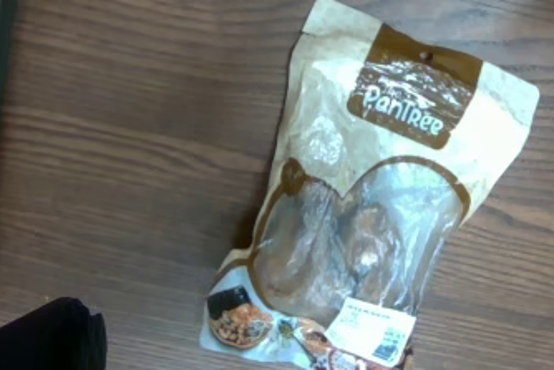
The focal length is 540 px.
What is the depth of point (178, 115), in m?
0.341
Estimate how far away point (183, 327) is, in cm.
35.6
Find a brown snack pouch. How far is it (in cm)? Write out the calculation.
Pixel: (407, 115)
Edge pixels: (300, 366), (429, 47)
Span in the image = sqrt((429 - 300)**2 + (366 - 47)**2) = 344 px
Real span ~ 21.4 cm
Depth = focal length * real span / span in the image = 540 * 21.4 / 344 = 33.6 cm
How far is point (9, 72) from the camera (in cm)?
33.1
